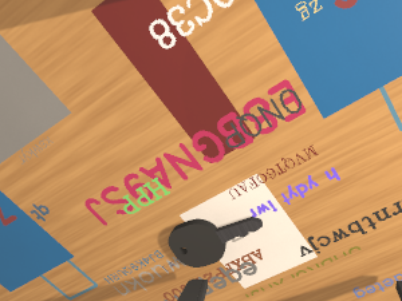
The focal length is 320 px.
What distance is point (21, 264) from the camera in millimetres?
179

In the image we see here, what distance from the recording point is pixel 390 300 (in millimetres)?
135

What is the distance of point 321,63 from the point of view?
0.102 m

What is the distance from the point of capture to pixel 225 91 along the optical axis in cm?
11.5

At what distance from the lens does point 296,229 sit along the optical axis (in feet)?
0.432

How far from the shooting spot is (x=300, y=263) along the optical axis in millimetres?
139

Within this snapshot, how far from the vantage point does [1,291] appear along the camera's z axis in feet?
0.626

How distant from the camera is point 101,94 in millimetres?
129

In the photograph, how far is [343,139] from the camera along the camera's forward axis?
0.110 meters
